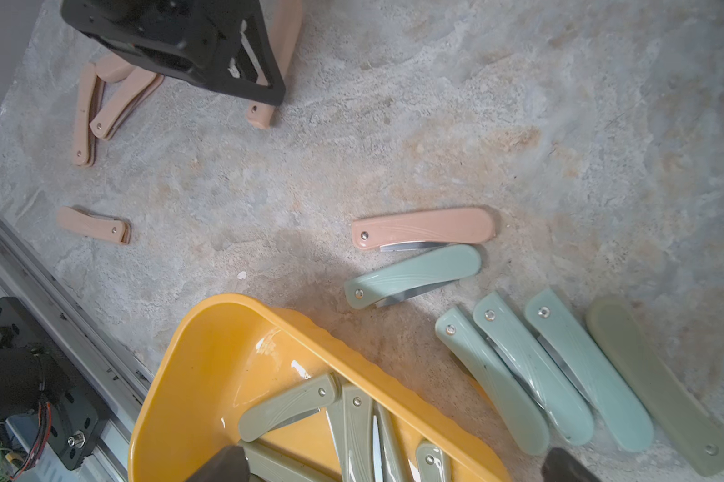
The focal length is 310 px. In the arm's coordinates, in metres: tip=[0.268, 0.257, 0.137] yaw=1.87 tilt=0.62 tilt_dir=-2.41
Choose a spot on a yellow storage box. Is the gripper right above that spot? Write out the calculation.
Yellow storage box: at (189, 375)
Spot straight below the gripper: (444, 379)
Error right in the picture: about -0.174 m
Error up in the picture: about 0.000 m
Picture right, in the arm's axes = (cos(yaw), sin(yaw)) = (cos(1.87), sin(1.87)) = (-0.295, 0.956)
Picture up, in the arm's axes = (-sin(yaw), cos(yaw)) = (-0.956, -0.295)
Move = error right * picture right + error up * picture up = -0.174 * (-0.295, 0.956) + 0.000 * (-0.956, -0.295) = (0.051, -0.166) m
Target = tip + move = (0.268, 0.257) + (0.051, -0.166) = (0.319, 0.091) m
Distance to move = sqrt(0.051^2 + (-0.166)^2) = 0.174 m
Lined up (within 0.02 m)? 0.174 >= 0.02, so no
